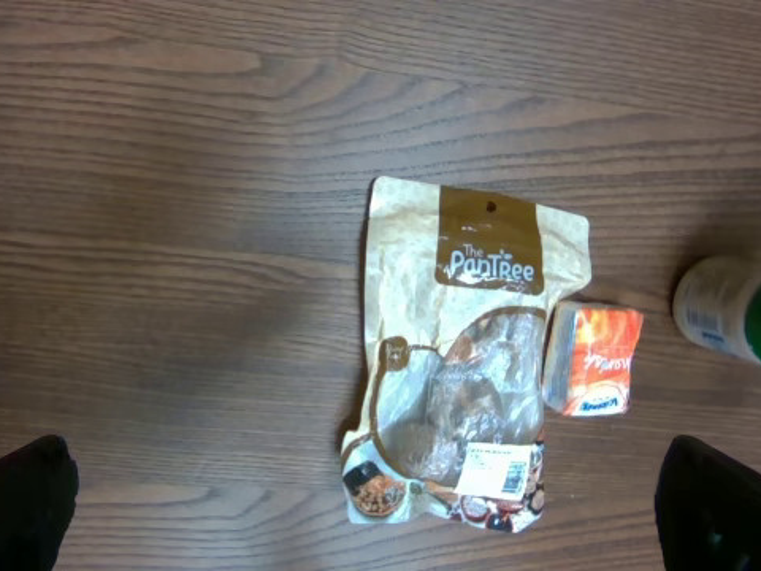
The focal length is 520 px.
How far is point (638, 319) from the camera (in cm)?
33.8
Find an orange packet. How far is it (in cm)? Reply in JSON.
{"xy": [596, 330], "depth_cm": 33.3}
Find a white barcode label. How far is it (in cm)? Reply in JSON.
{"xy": [495, 468], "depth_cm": 33.5}
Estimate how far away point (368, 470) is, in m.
0.33
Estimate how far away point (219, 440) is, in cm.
34.5
